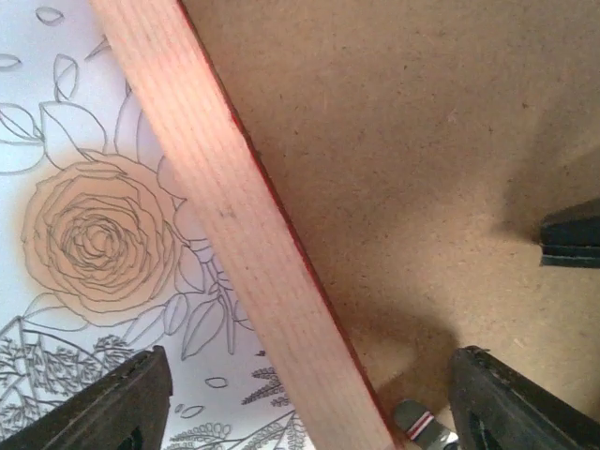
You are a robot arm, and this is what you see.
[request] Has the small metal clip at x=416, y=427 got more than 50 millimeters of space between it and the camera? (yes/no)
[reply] Yes
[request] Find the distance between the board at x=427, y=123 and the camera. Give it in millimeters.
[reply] ~91 millimeters
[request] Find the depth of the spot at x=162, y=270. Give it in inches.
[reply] ~4.0 inches
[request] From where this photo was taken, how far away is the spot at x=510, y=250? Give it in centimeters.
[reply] ~9.5 centimeters
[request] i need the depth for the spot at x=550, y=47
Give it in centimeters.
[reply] ~9.0 centimeters
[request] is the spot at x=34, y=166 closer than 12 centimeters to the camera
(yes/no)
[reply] Yes
